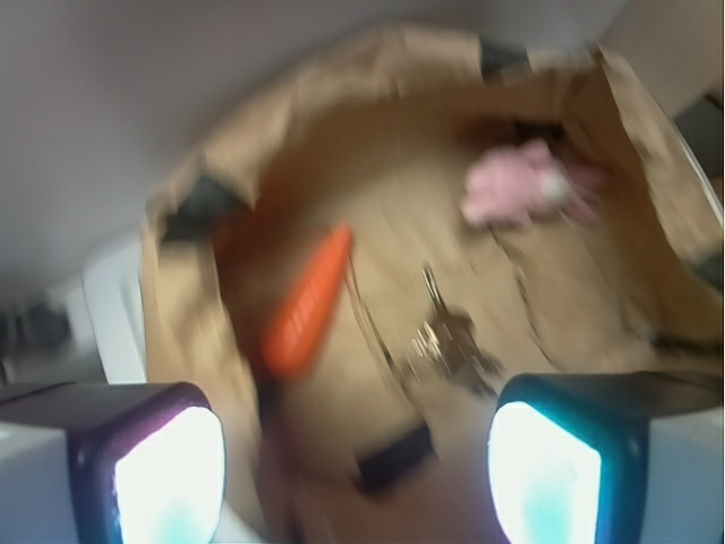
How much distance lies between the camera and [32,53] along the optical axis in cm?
13.2

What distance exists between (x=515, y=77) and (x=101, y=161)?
214 mm

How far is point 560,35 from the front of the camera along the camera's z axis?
24.0cm

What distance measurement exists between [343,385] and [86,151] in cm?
19.5

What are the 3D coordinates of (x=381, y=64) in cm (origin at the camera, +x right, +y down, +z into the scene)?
(1.7, -10.0, 17.1)

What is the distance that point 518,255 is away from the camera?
0.246m

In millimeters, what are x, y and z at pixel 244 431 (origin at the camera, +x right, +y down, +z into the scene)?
(-35, 53, 127)

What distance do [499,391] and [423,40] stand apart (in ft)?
0.660

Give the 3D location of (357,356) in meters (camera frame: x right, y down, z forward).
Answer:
(0.007, 0.050, 0.234)

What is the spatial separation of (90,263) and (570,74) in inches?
12.19

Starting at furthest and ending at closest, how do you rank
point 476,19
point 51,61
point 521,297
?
1. point 521,297
2. point 476,19
3. point 51,61

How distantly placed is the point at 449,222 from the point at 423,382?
0.349ft

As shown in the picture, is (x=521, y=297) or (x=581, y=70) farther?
(x=521, y=297)

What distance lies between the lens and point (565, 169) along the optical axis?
0.216 m

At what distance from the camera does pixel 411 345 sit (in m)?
0.237

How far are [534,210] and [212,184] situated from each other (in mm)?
187

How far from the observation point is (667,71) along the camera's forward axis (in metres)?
0.215

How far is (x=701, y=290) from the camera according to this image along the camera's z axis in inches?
6.67

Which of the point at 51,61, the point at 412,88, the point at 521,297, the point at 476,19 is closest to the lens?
the point at 51,61

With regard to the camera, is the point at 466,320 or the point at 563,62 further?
the point at 466,320

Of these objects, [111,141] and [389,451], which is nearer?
[111,141]

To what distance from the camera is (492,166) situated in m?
0.211

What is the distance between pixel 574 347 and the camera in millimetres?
233
